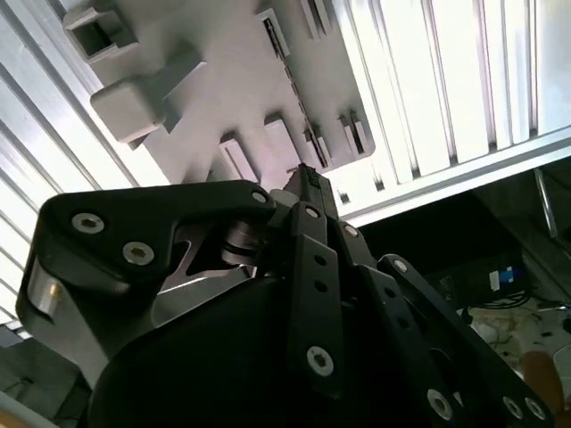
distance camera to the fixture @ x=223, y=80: 30.9 cm
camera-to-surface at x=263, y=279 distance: 9.1 cm
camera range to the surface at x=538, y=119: 33.7 cm
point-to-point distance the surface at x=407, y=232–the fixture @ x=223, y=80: 104.4 cm
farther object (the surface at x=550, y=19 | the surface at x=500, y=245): The surface at x=500, y=245
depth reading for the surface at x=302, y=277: 8.5 cm
